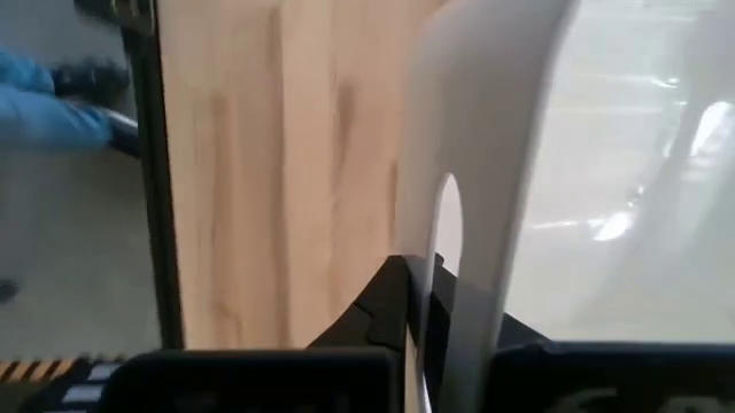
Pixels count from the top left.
What's the range from the camera to pixel x=179, y=55? Reply in plain English.
In this image, the depth of pixel x=179, y=55 is roughly 29.1 cm.
Can you tell how far pixel x=77, y=349 is from the camera? Reply in plain English.
Seen from the camera, pixel x=77, y=349 lies at a depth of 114.9 cm.
I need to know: is pixel x=284, y=212 over 20 cm from the camera?
Yes
Compute the norm of the vector from pixel x=287, y=227 to pixel x=334, y=173. Reply in plain English.
The vector from pixel x=287, y=227 to pixel x=334, y=173 has a length of 6.2 cm.
Which has the lower depth value, pixel x=334, y=173 or pixel x=60, y=382? Reply in plain English.
Of pixel x=334, y=173 and pixel x=60, y=382, nearest the camera position is pixel x=334, y=173.
Could you estimate how far pixel x=287, y=227 is from the camera? Reply in plain English.
From the viewpoint of this photo, pixel x=287, y=227 is 32.2 cm away.
How far is pixel x=300, y=258 from me, looking through this camera? Reply in plain English.
The camera is separated from pixel x=300, y=258 by 32.8 cm.
